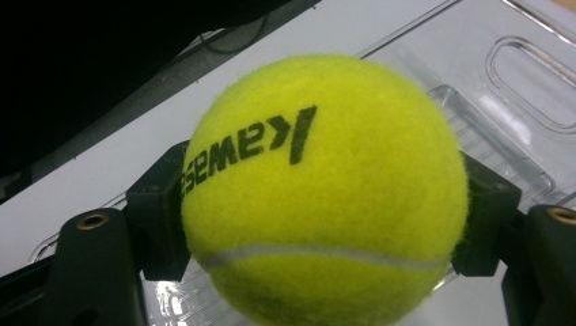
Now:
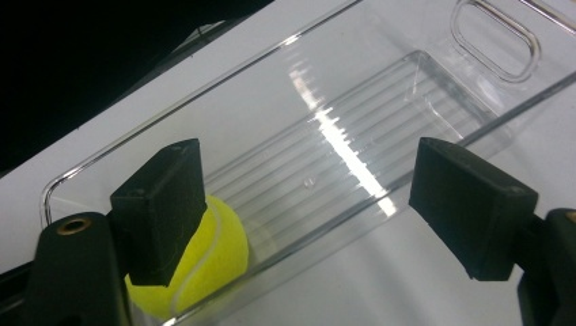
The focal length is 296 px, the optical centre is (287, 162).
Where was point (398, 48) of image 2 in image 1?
[423, 81]
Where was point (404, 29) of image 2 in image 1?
[428, 60]
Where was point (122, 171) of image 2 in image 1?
hidden
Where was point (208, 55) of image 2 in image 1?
[215, 80]
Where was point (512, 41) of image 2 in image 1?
[549, 78]
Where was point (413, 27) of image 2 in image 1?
[439, 59]
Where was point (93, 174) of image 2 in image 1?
hidden
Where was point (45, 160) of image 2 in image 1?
[38, 192]
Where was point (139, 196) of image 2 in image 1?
on the gripper
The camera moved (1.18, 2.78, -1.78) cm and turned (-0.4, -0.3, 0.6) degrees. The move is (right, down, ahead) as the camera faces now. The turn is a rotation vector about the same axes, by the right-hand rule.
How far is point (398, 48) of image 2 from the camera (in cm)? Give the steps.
Match in image 1: (423, 81)
Lens distortion: small
With the camera's turn undone = (423, 81) rotated by (0.4, 0.3, -0.6) degrees = (424, 77)
Parallax in y = 77 − 48 = 29 px
Pixels from centre = 77 − 162 = -85 px
Depth = (focal length × move down − pixels from centre × move ahead) ÷ parallax = (296 × 2.78 − (-85) × (-1.78)) ÷ 29 = (822.88 − 151.3) ÷ 29 = 671.58 ÷ 29 = 23.2 cm
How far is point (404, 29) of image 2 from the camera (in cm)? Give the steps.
Match in image 1: (428, 60)
Lens distortion: small
With the camera's turn undone = (428, 60) rotated by (0.4, 0.3, -0.6) degrees = (429, 56)
Parallax in y = 56 − 29 = 27 px
Pixels from centre = 56 − 162 = -106 px
Depth = (focal length × move down − pixels from centre × move ahead) ÷ parallax = (296 × 2.78 − (-106) × (-1.78)) ÷ 27 = (822.88 − 188.68) ÷ 27 = 634.2 ÷ 27 = 23.5 cm
